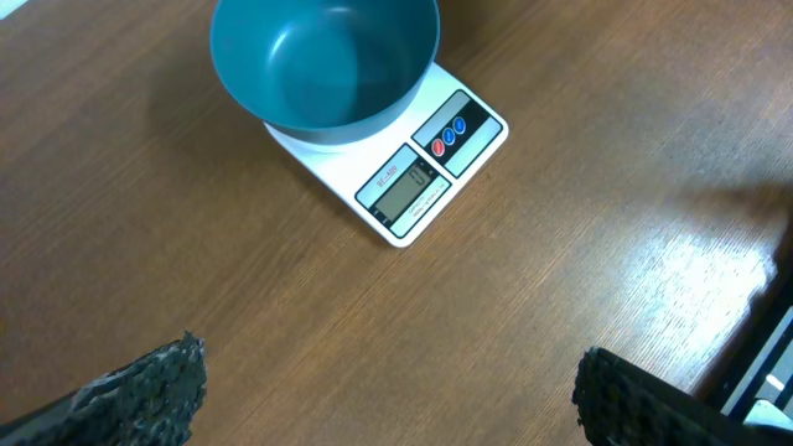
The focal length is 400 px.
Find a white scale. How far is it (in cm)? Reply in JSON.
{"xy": [398, 172], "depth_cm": 35.0}
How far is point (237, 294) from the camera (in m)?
0.35
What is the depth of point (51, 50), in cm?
41.5
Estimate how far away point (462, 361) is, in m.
0.33
